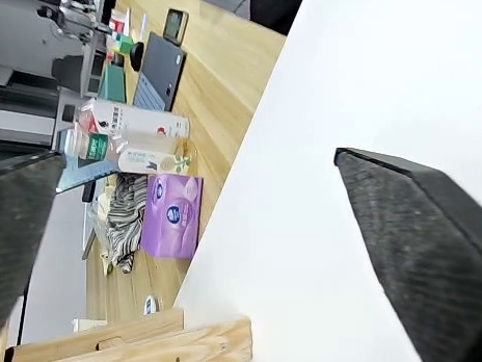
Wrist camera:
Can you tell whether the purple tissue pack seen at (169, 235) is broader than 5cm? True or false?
true

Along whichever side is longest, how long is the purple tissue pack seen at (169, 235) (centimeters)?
12.3cm

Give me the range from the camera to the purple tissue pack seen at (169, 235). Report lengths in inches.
18.6in

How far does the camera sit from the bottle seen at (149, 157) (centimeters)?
52.9cm

